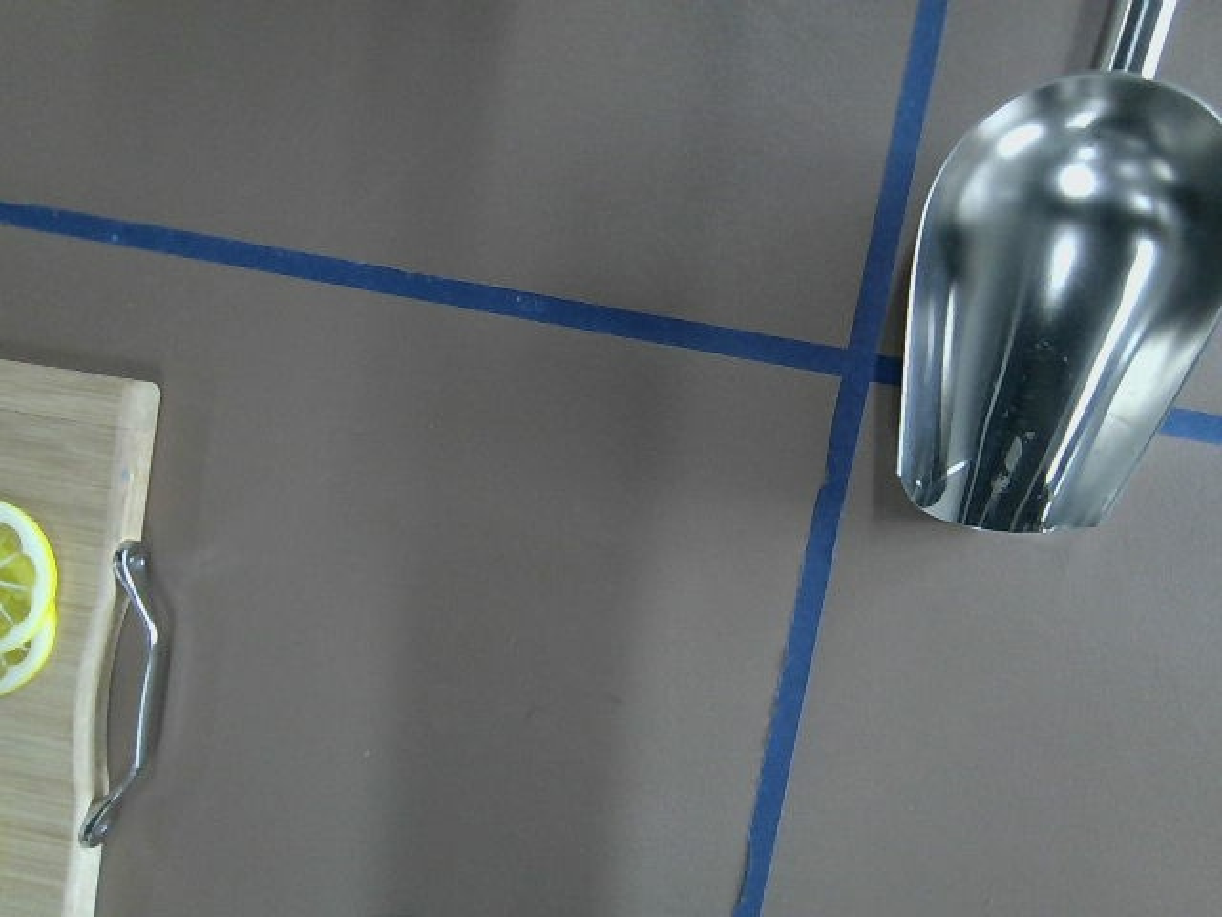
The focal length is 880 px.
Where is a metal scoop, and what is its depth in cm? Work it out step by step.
Location: (1066, 297)
Edge pixels: (1050, 529), (1079, 75)
Size in the image = √((1079 - 1050)² + (529 - 75)²) = 455 px
Real size ≈ 14.2 cm
Distance from the camera = focal length × real size / size in the image = 880 × 14.2 / 455 = 27.5 cm
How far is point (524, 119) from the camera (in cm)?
32.8
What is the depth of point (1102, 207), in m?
0.274
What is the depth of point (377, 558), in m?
0.339
